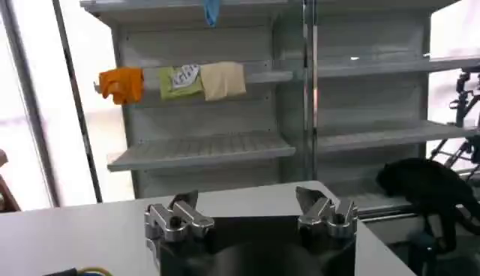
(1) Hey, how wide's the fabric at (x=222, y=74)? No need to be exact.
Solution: 19 cm
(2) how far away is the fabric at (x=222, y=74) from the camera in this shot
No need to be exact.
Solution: 112 cm
